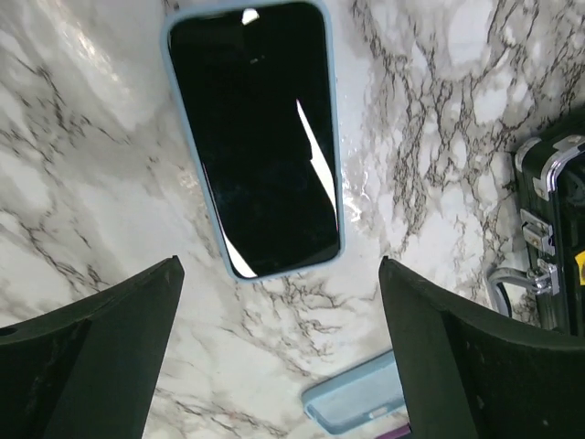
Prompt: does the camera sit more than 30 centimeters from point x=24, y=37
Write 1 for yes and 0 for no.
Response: 0

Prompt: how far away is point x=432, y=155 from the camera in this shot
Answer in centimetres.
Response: 21.6

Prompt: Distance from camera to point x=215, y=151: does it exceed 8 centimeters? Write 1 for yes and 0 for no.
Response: 1

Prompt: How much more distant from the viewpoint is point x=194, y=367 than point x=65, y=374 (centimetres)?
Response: 20.0

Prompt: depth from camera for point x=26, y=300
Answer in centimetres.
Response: 21.6

